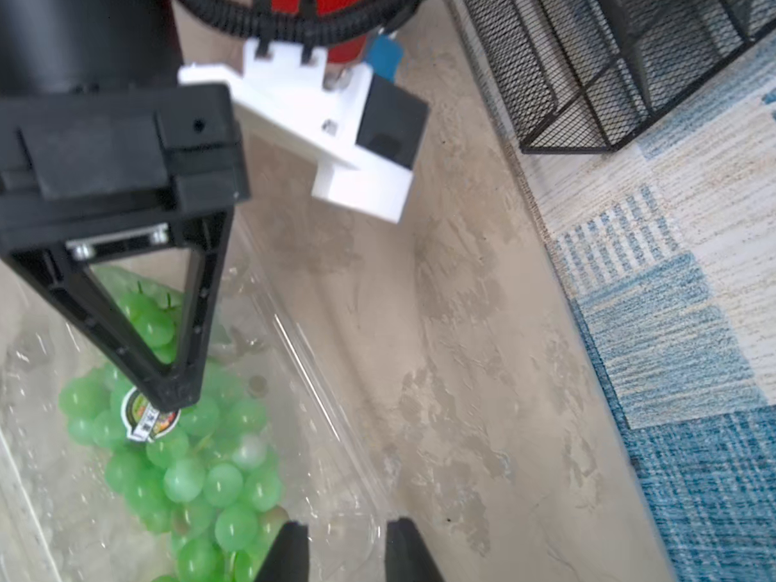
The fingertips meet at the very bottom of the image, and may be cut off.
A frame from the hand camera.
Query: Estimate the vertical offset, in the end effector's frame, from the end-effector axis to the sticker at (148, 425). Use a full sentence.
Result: The TCP, moving up or down in gripper coordinates to center on the sticker at (148, 425), needs to go 0.053 metres down.
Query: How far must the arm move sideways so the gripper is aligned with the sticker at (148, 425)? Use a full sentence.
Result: The sideways correction needed to align the end effector with the sticker at (148, 425) is 0.098 metres to the left.
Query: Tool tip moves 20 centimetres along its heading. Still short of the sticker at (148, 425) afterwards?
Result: No.
